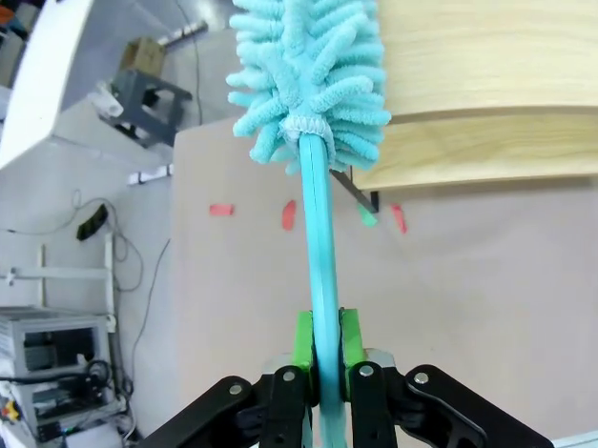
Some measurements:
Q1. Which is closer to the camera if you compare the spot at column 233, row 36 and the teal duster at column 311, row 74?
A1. The teal duster at column 311, row 74.

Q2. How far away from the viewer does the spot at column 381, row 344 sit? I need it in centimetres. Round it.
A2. Roughly 50cm.

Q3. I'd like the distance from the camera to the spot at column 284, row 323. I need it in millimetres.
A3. Roughly 557mm.

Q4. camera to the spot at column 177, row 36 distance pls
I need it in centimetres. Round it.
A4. Roughly 195cm.

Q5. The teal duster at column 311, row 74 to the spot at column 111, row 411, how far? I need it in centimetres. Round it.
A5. Roughly 220cm.

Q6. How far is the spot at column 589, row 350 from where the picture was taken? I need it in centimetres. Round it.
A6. Roughly 37cm.

